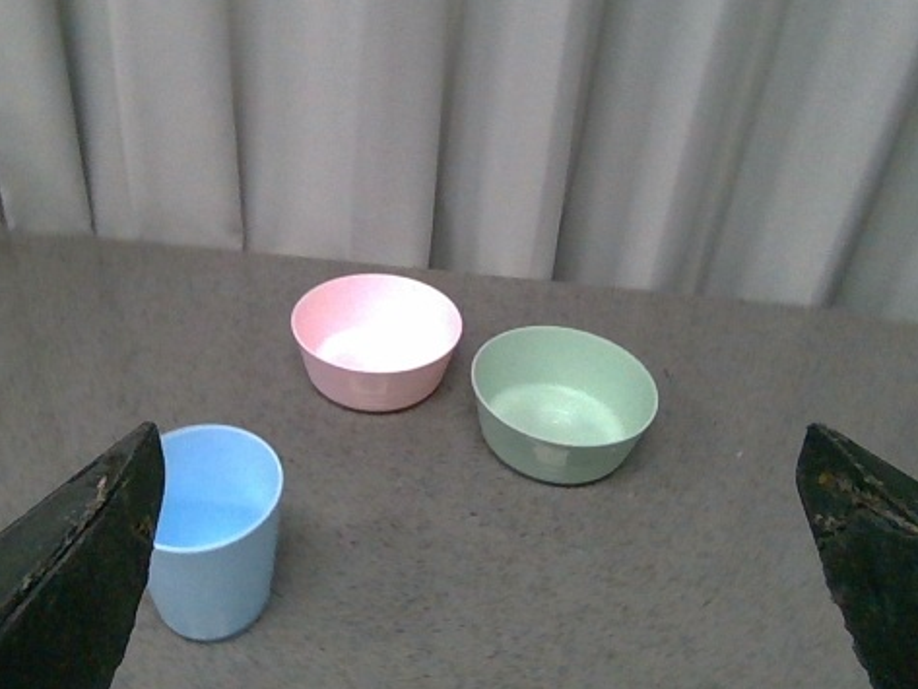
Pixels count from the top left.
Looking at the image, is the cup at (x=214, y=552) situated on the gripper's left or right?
Left

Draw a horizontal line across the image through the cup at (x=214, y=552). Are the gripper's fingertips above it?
Yes

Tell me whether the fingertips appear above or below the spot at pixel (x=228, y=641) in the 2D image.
Above

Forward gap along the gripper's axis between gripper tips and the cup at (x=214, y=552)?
15.1 centimeters

